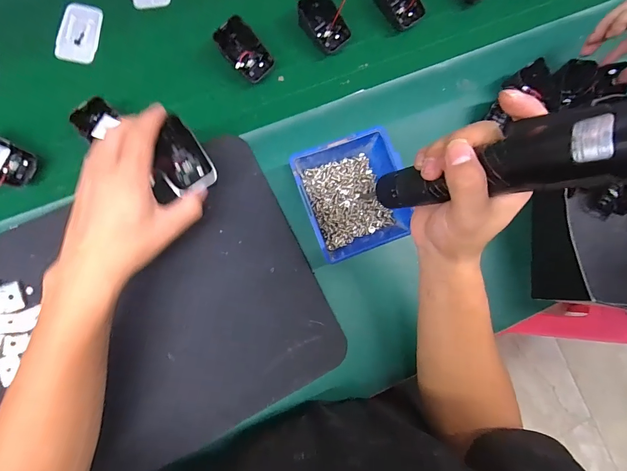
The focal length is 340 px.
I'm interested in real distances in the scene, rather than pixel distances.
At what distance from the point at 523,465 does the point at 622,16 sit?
1.511 feet

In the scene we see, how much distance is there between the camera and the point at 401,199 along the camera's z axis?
0.29 m

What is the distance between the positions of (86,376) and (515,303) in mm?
469

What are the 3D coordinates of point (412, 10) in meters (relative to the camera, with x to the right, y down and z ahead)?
(0.128, -0.291, 0.440)

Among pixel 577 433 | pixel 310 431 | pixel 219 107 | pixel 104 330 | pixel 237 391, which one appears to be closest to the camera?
pixel 104 330

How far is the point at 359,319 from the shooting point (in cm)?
40.7

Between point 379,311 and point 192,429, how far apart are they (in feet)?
0.80

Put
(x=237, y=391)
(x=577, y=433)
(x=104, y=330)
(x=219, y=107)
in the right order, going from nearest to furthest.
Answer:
(x=104, y=330), (x=237, y=391), (x=219, y=107), (x=577, y=433)

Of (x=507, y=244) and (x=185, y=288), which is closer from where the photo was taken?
(x=185, y=288)

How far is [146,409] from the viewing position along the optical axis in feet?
1.18

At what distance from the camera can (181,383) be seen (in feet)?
1.21

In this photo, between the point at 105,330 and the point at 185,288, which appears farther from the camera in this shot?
the point at 185,288

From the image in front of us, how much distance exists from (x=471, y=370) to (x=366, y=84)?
354mm

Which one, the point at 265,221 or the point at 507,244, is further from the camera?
the point at 507,244

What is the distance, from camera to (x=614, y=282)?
438 millimetres

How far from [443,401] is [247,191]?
303mm

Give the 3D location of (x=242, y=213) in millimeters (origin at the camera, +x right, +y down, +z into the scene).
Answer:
(-83, -25, 396)

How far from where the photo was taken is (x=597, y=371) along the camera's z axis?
1.20 meters

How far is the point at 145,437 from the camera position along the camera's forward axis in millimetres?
355

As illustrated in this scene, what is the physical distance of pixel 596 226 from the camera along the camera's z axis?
0.45m

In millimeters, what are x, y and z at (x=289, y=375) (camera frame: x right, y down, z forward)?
(-27, 159, 385)

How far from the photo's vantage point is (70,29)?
40.4 cm

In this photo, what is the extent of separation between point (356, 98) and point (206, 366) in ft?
1.20
